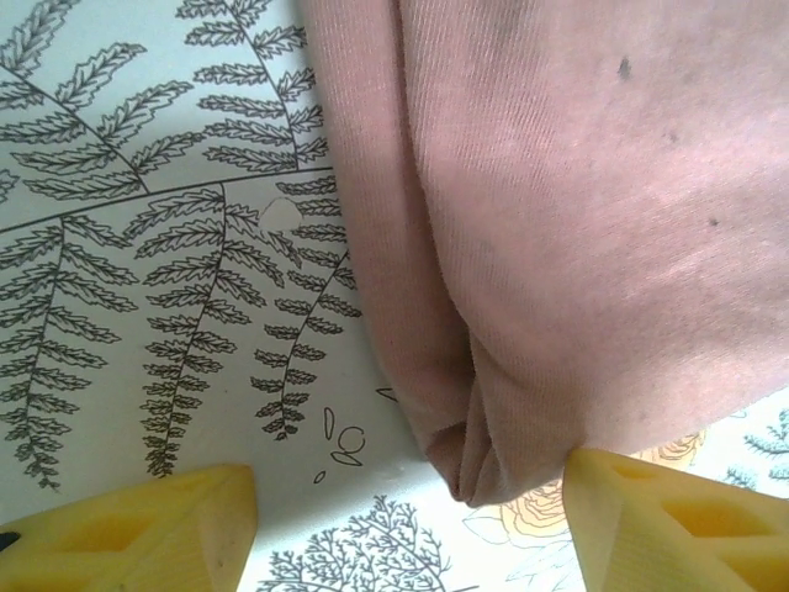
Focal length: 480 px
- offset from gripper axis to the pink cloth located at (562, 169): Right: 29 millimeters / up: 54 millimeters
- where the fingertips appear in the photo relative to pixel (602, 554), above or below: Above
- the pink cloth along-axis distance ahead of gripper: 22 millimeters
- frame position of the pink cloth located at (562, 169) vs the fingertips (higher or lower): Higher
